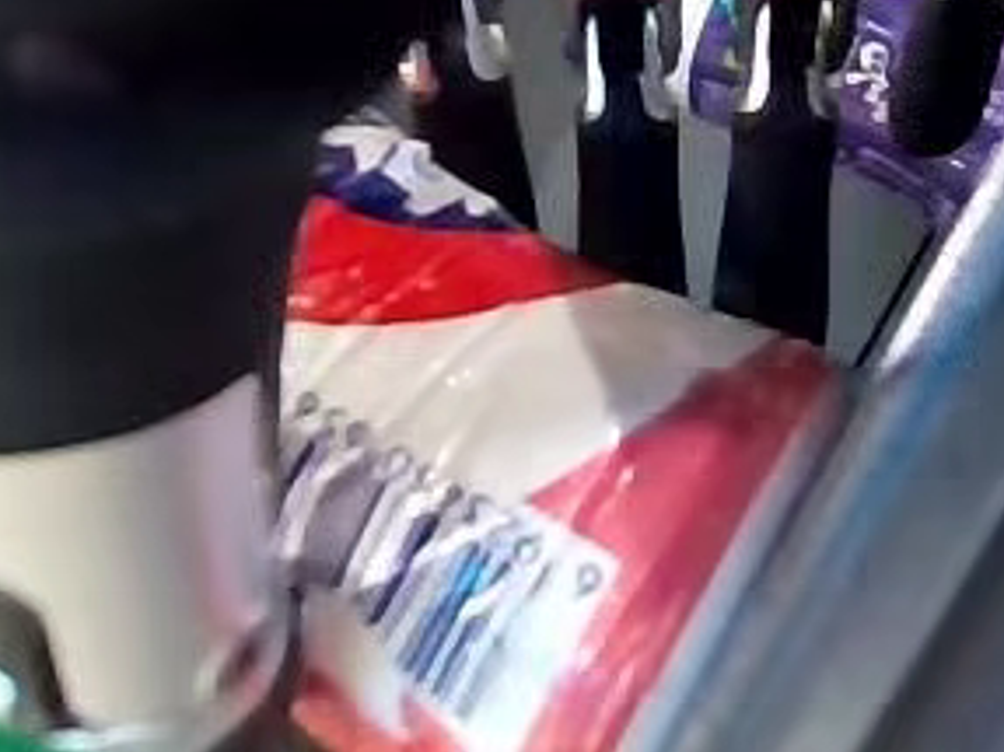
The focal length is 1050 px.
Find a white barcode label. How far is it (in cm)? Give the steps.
Location: (477, 592)
Edge pixels: (356, 551), (567, 674)
Apparent size = √((567 - 356)² + (674 - 551)²) = 244 px
Real size ≈ 2.2 cm
Depth = focal length × real size / apparent size = 1050 × 2.2 / 244 = 9.5 cm
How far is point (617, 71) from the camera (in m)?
0.150
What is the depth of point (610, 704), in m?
0.092
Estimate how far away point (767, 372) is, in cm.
10.2
